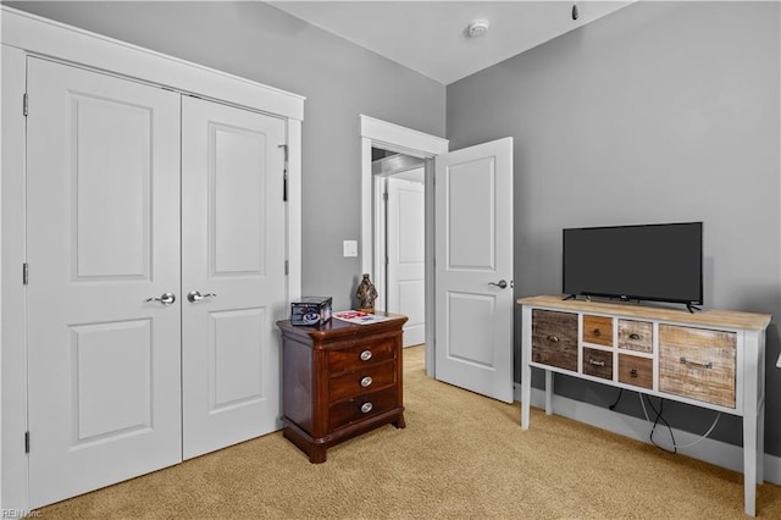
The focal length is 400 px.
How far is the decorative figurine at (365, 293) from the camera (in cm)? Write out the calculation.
Endpoints: (369, 274), (361, 311)
Actual span ≈ 27.5 cm
Apparent span = √((369 − 361)² + (311 − 274)²) = 38 px
Depth = focal length × actual span ÷ apparent span = 400 × 27.5 ÷ 38 = 289.5 cm
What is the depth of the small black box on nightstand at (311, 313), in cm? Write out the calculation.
Endpoints: (290, 311), (332, 311)
Actual span ≈ 25.0 cm
Apparent span = 332 − 290 = 42 px
Depth = focal length × actual span ÷ apparent span = 400 × 25.0 ÷ 42 = 238.1 cm
